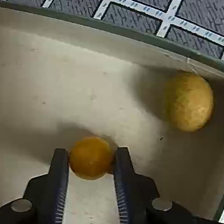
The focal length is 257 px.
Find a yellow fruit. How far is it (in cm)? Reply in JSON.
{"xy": [92, 157], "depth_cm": 11.5}
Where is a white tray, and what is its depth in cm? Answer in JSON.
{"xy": [96, 21], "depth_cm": 11.6}
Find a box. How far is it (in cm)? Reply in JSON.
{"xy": [54, 58], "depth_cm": 15.2}
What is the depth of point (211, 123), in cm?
11.8
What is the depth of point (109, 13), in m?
0.15
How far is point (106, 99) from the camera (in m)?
0.14
